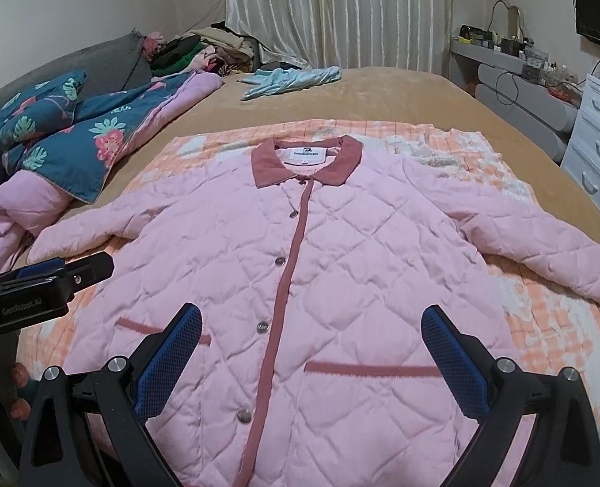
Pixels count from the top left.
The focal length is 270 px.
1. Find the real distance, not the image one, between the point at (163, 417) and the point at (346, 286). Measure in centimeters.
25.5 cm.
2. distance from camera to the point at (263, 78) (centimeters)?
129.6 cm.
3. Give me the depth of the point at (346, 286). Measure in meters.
0.313 m.
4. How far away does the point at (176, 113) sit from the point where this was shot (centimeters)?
102.6 cm.
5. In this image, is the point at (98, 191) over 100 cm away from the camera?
Nope.
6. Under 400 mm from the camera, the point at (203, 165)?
Nope.
